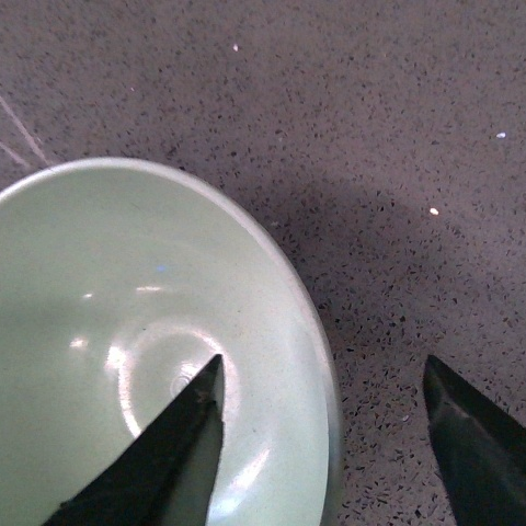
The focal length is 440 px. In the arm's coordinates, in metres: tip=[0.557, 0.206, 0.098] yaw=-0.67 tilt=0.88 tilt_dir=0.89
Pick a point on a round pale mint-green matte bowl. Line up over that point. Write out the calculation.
Round pale mint-green matte bowl: at (95, 284)
Where the gripper would land: (314, 365)
Gap right in the picture ≈ -0.078 m
Gap up in the picture ≈ 0.037 m
Picture right, in the arm's axes = (cos(yaw), sin(yaw)) = (cos(-0.67), sin(-0.67)) = (0.784, -0.621)
Picture up, in the arm's axes = (-sin(yaw), cos(yaw)) = (0.621, 0.784)
Move = gap right * picture right + gap up * picture up = -0.078 * (0.784, -0.621) + 0.037 * (0.621, 0.784) = (-0.038, 0.077) m
Goal = tip + move = (0.557, 0.206) + (-0.038, 0.077) = (0.519, 0.283) m
Distance to move = sqrt((-0.038)^2 + 0.077^2) = 0.086 m
Lined up to begin with (within 0.02 m)? 0.086 >= 0.02, so no
